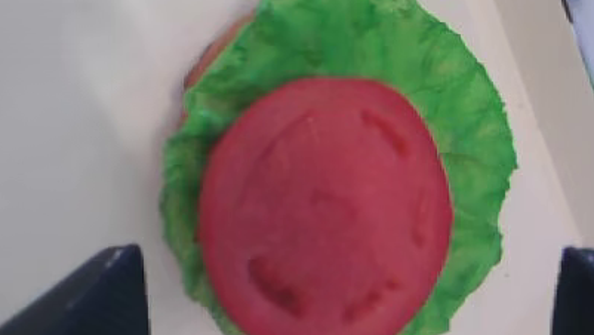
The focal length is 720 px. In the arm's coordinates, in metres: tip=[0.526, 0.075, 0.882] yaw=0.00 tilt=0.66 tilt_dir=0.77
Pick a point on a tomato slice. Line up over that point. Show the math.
Tomato slice: at (326, 214)
Going straight down, the gripper lands at: (228, 241)
Gap right in the picture ≈ 0.022 m
Gap up in the picture ≈ 0.006 m
Picture right, in the arm's axes = (cos(yaw), sin(yaw)) = (cos(0.00), sin(0.00)) = (1.000, 0.000)
Picture up, in the arm's axes = (-sin(yaw), cos(yaw)) = (0.000, 1.000)
Move = gap right × picture right + gap up × picture up = 0.022 × (1.000, 0.000) + 0.006 × (0.000, 1.000) = (0.022, 0.006) m
Target = tip + move = (0.526, 0.075) + (0.022, 0.006) = (0.548, 0.081) m
Length of the move = √(0.022² + 0.006²) = 0.023 m
Lined up before the move (within 0.02 m)? 0.023 ≥ 0.02, so no
